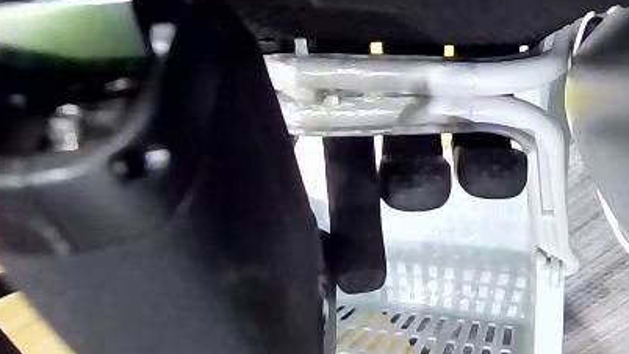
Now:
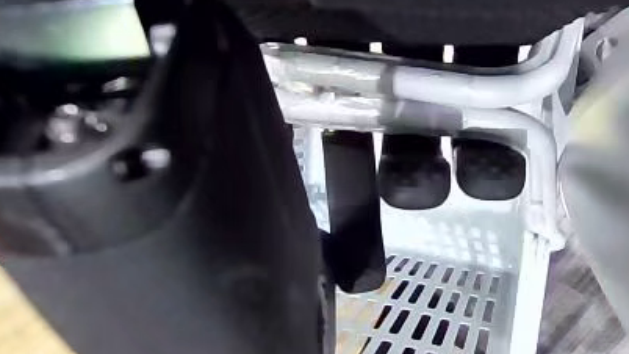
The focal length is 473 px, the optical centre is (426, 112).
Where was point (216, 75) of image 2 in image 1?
on the gripper
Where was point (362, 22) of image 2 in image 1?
on the gripper
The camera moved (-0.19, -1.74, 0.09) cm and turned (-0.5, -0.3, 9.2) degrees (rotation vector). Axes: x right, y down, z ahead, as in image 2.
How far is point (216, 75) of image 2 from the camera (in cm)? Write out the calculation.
In image 1: it moves with the camera, so can't triangulate
Depth by eye ≈ 6.0 cm
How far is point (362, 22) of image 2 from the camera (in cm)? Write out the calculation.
In image 1: it moves with the camera, so can't triangulate
Depth by eye ≈ 7.1 cm
